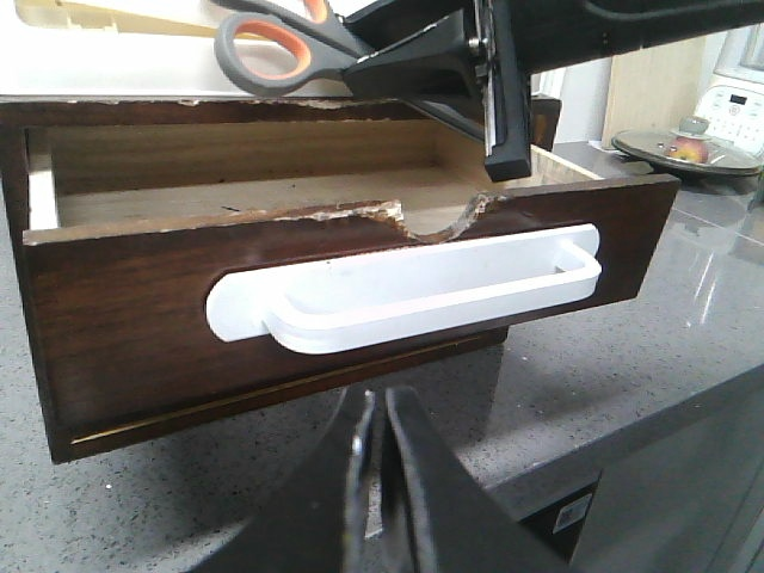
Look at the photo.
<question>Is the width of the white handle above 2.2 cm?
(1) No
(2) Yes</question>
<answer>(2)</answer>
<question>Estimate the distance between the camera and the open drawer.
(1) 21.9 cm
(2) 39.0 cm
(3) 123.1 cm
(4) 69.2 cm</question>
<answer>(1)</answer>
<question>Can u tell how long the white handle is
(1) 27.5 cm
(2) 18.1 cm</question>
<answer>(2)</answer>
